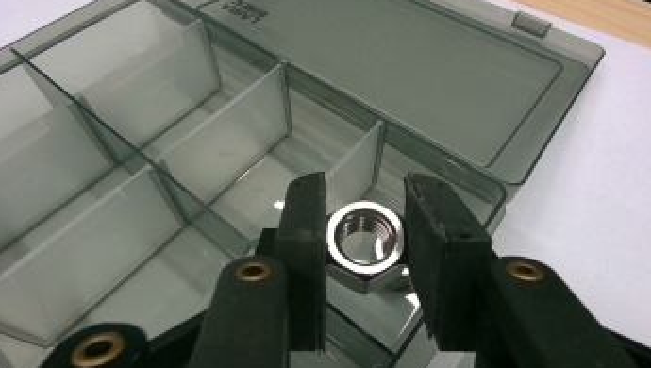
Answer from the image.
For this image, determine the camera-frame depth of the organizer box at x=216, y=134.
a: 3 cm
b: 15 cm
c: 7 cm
b
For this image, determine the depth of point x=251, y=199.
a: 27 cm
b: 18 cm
b
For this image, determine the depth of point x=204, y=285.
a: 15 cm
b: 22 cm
a
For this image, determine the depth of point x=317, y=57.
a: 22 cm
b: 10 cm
a
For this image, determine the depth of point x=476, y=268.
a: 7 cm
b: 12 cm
a
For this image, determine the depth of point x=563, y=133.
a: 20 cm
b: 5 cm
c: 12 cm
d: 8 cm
a
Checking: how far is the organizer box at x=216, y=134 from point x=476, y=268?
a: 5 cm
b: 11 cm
b
